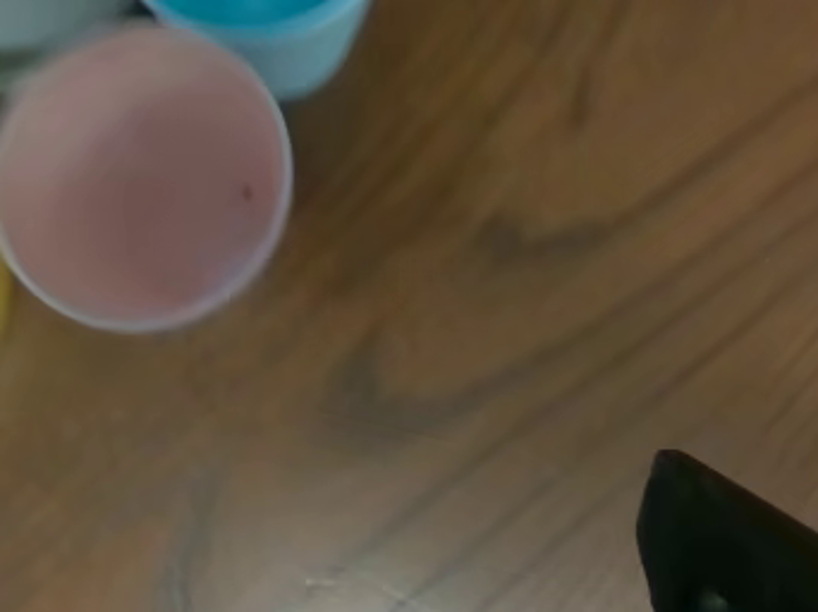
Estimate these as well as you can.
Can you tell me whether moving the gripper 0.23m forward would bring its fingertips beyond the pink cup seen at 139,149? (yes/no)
Yes
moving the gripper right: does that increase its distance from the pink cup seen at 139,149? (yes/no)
Yes
